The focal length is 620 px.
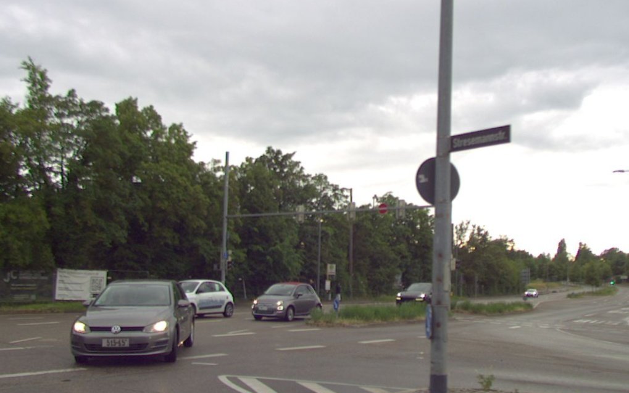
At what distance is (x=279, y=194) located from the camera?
53255 millimetres

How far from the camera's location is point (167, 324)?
11551 mm

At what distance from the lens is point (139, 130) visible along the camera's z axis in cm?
4546

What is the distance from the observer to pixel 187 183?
39526 mm

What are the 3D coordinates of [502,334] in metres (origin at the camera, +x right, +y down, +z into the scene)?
(6.12, 4.36, 19.72)

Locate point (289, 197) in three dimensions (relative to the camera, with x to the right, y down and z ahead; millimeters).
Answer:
(-2536, 103, 61781)

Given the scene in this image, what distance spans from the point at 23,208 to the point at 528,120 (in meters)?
29.2

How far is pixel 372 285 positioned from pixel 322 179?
45.7 feet

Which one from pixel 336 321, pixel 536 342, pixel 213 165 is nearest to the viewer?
pixel 536 342

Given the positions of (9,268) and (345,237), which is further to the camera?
(345,237)

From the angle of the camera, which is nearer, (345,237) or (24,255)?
(24,255)

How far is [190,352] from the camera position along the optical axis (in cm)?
1181

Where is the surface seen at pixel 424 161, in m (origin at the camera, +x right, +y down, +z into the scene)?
(1.33, -0.40, 7.52)

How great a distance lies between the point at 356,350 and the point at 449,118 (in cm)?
692

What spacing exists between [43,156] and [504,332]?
22928 mm

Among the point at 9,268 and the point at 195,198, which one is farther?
the point at 195,198

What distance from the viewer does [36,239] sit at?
103 feet

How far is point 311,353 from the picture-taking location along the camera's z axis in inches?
470

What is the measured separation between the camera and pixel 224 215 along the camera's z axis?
153ft

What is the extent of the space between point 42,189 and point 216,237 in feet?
39.1

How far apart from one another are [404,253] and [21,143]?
49.4 metres

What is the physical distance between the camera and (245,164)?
52.0 m

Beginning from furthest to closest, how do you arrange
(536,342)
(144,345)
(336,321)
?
(336,321) > (536,342) > (144,345)
